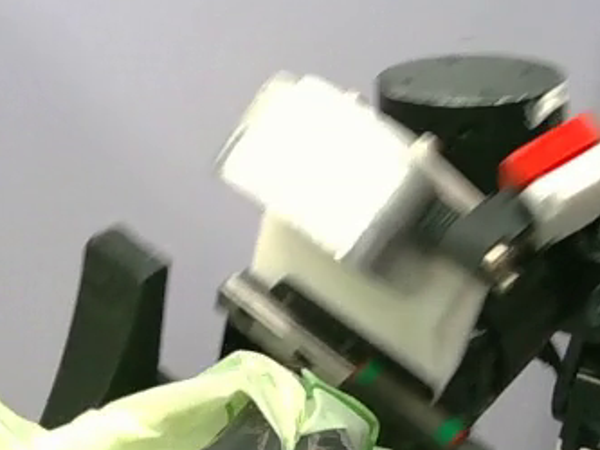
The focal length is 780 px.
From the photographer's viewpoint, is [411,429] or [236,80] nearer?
[411,429]

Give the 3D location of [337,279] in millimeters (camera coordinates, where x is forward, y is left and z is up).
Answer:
(186, -9, -13)

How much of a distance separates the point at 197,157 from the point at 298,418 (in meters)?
0.601

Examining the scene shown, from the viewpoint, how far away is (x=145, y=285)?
196mm

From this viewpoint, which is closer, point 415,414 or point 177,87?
point 415,414

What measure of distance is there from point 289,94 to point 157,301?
0.225 feet

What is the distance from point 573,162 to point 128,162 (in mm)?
577

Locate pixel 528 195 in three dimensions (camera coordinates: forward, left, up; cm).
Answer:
(16.7, -4.9, 0.6)

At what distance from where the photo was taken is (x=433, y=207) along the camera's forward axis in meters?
0.161

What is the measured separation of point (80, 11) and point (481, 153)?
51.8cm

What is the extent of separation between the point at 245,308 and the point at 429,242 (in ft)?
0.194

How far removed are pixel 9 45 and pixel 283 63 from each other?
0.227 meters

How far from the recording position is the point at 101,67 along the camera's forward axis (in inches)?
26.65

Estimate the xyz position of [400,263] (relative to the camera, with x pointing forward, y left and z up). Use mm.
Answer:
(170, -22, -9)

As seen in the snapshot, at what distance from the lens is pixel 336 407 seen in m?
0.126

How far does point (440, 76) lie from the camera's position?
0.239 metres

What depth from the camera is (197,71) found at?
0.693 meters

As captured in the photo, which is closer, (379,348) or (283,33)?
(379,348)

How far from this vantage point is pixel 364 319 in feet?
0.611

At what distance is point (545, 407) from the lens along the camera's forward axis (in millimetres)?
826

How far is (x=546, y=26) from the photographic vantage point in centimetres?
74.1
